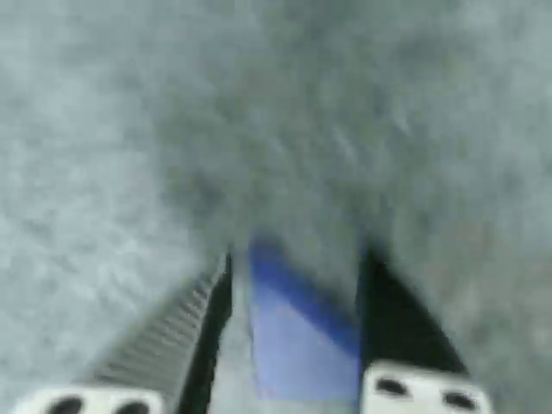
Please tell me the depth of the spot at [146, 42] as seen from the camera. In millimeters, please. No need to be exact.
103 millimeters
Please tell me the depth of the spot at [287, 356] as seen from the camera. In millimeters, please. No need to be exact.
120 millimeters
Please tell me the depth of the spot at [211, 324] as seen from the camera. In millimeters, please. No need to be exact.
99 millimeters
